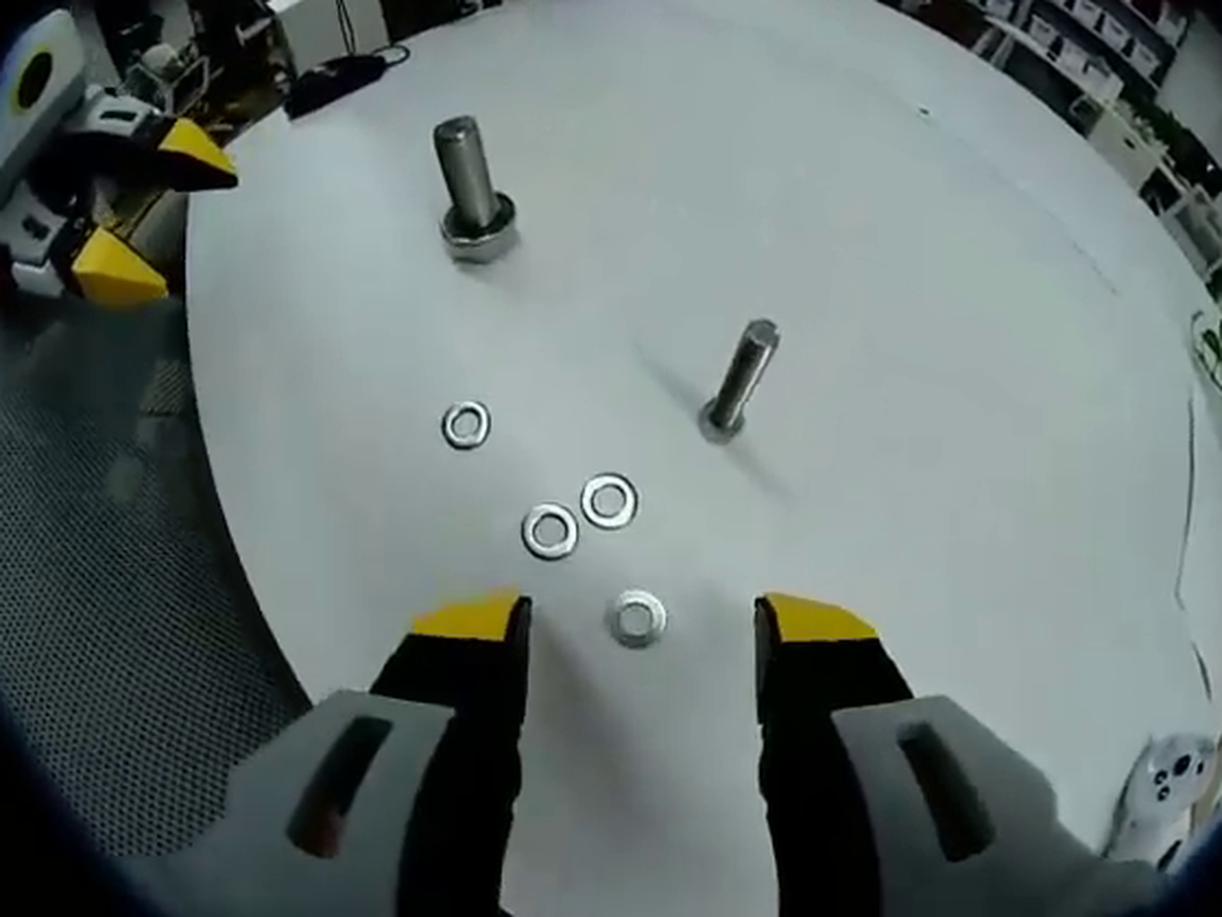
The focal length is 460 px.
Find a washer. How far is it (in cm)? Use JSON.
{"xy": [609, 479], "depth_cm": 15.9}
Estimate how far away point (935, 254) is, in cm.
21.5
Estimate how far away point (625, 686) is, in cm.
12.8
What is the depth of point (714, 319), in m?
0.189
